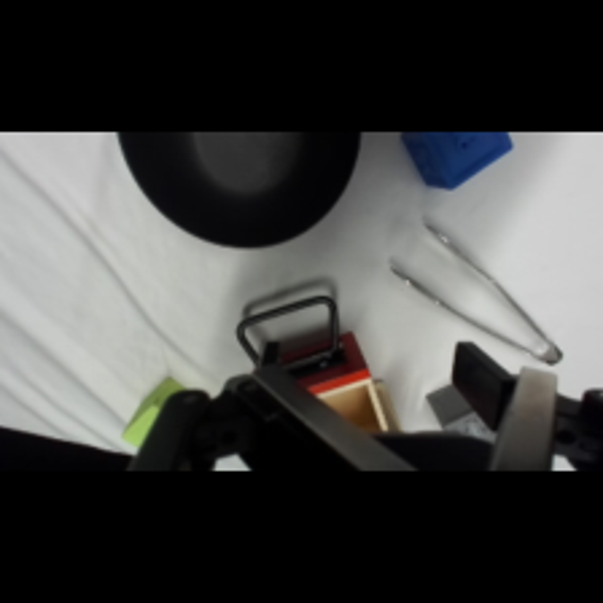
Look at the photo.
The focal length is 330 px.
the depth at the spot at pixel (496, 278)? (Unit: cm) 35.6
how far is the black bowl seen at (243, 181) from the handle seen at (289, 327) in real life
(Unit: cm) 15.8
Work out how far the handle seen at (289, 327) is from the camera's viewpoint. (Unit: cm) 36.4
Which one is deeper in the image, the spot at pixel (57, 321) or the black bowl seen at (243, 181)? spot at pixel (57, 321)
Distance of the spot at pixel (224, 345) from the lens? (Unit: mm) 368
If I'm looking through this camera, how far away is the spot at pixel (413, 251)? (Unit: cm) 33.9
